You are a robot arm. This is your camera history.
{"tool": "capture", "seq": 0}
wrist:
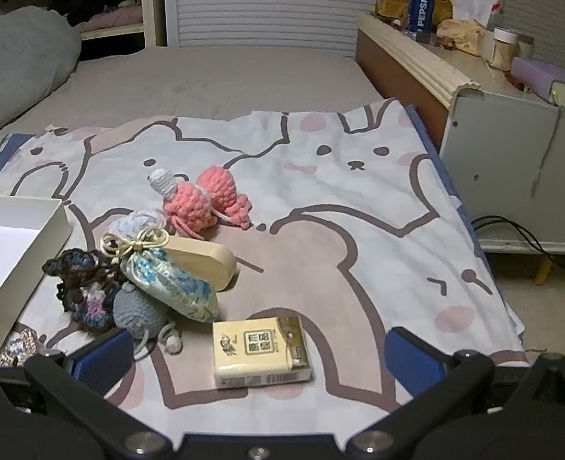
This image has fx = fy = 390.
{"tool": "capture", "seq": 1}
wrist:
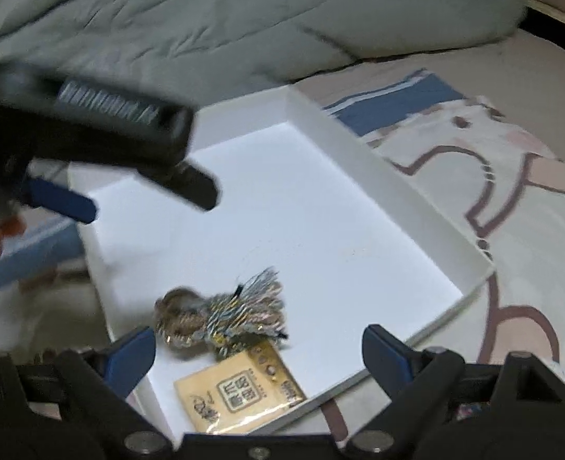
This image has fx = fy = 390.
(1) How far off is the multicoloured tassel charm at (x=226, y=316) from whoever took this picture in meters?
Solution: 0.259
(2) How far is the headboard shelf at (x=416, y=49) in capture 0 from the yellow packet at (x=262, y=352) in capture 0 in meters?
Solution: 0.585
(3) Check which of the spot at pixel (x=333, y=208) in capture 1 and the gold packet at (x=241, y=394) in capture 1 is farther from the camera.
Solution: spot at pixel (x=333, y=208) in capture 1
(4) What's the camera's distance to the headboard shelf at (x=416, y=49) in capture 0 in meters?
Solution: 0.612
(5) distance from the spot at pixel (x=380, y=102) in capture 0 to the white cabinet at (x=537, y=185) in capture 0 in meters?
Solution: 0.301
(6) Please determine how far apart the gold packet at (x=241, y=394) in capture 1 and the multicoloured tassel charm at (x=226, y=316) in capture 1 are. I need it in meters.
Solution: 0.055
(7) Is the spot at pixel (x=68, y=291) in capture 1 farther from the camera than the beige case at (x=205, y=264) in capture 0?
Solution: No
